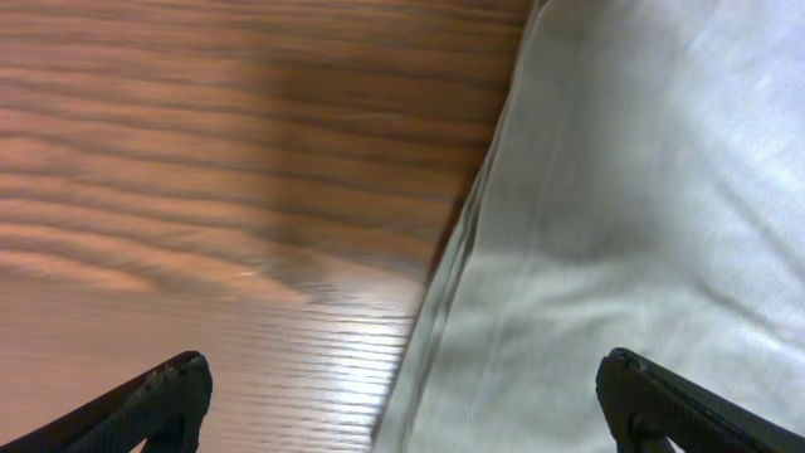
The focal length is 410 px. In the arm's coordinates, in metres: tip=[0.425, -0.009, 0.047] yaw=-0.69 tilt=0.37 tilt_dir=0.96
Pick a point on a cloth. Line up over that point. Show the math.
Cloth: at (627, 244)
Where the gripper would land: (408, 305)
Error right in the image ≈ 0.078 m
Error up in the image ≈ 0.024 m
Image right, in the arm's axes = (cos(yaw), sin(yaw)) = (cos(-0.69), sin(-0.69)) = (0.771, -0.637)
Image up, in the arm's axes = (-sin(yaw), cos(yaw)) = (0.637, 0.771)
Move = error right × image right + error up × image up = 0.078 × (0.771, -0.637) + 0.024 × (0.637, 0.771) = (0.075, -0.031) m
Target = tip + move = (0.425, -0.009) + (0.075, -0.031) = (0.500, -0.040) m
Length of the move = √(0.075² + (-0.031)²) = 0.081 m
Lined up before the move (within 0.02 m)? 0.081 ≥ 0.02, so no
